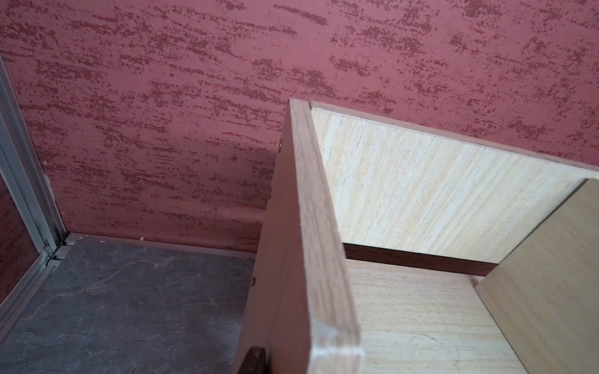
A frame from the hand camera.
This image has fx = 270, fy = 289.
closer to camera (the spot at column 238, row 51 vs the spot at column 420, row 153) = The spot at column 420, row 153
deeper object, the bookshelf at pixel column 304, row 257 vs the spot at column 237, row 209 = The spot at column 237, row 209
the spot at column 431, row 20 distance to camera = 14 in
the spot at column 64, row 117 distance from viewpoint = 15 in
the spot at column 184, row 361 ↔ the bookshelf at pixel column 304, row 257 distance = 15 in
dist the spot at column 64, row 117 to the spot at column 431, row 20 = 20 in
depth of the spot at column 184, row 361 = 14 in
the spot at column 103, row 29 depth value = 13 in
